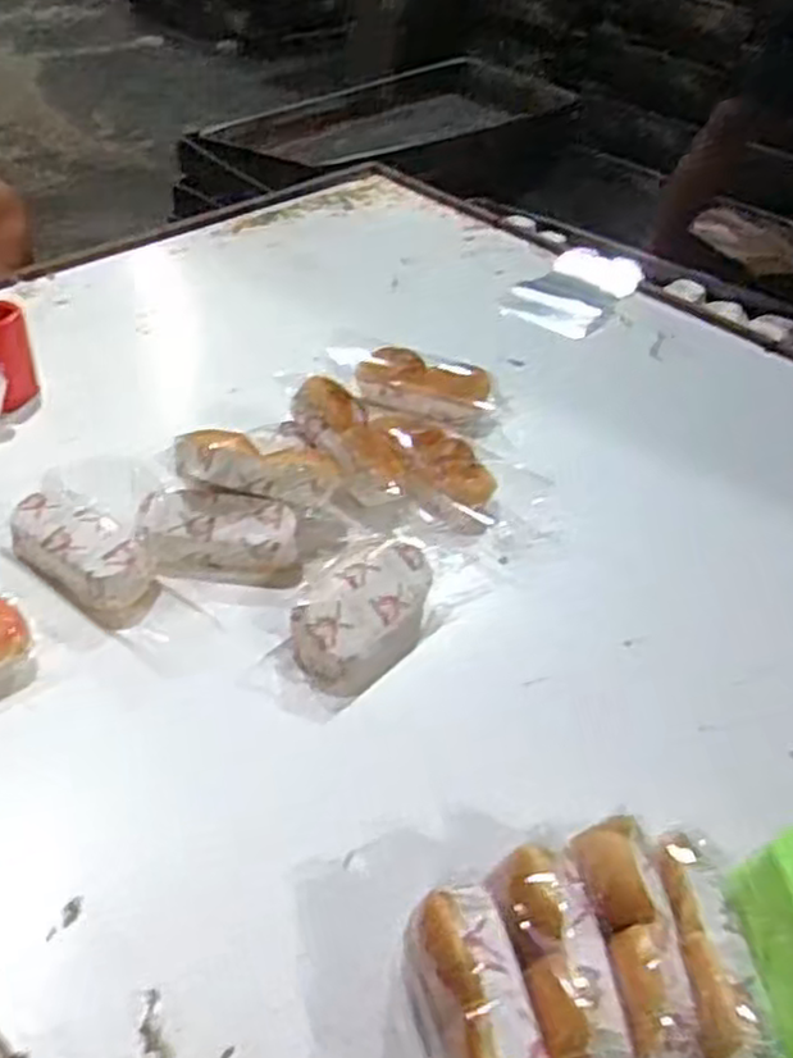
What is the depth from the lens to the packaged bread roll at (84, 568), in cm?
78.4
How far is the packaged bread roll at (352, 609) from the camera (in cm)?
75.5
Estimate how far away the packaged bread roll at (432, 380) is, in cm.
103.6
